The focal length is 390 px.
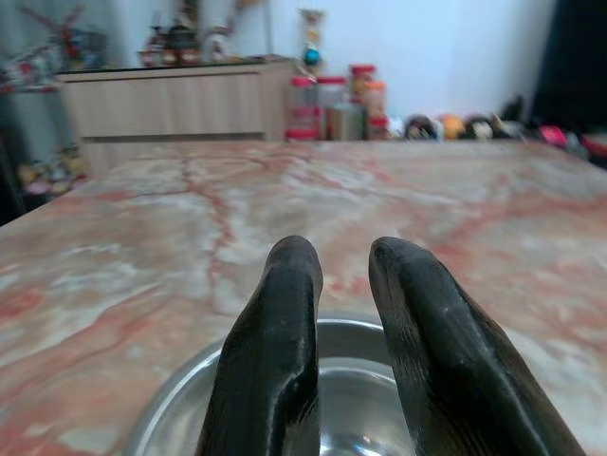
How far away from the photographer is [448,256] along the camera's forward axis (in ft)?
1.26

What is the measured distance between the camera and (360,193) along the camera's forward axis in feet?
1.81

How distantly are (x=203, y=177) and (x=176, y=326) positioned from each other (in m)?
0.40

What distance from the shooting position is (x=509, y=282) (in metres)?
0.34

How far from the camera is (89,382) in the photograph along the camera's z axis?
254 millimetres

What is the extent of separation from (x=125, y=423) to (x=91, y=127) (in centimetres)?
103.0

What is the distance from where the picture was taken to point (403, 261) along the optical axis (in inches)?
3.15

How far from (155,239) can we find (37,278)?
118 millimetres

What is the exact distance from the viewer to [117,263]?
395mm

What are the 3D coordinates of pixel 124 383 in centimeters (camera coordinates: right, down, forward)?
(-11.8, 10.5, 25.2)

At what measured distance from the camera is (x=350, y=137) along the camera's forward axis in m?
1.21

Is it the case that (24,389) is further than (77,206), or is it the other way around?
(77,206)

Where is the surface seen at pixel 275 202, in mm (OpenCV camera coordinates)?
(-38, -31, 530)

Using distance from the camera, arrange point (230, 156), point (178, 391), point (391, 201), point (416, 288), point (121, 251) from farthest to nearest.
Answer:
point (230, 156) → point (391, 201) → point (121, 251) → point (178, 391) → point (416, 288)

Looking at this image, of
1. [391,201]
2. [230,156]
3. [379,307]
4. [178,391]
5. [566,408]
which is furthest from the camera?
[230,156]

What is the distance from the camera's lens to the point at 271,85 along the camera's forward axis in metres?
1.05

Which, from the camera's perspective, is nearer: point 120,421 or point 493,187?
point 120,421

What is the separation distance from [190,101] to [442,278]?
3.328 ft

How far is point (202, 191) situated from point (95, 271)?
0.766ft

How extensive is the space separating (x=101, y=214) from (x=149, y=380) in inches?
13.41

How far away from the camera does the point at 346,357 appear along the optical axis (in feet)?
0.70

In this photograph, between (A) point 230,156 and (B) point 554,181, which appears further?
(A) point 230,156

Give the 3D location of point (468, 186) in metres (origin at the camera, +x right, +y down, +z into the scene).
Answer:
(0.248, -0.058, 0.569)
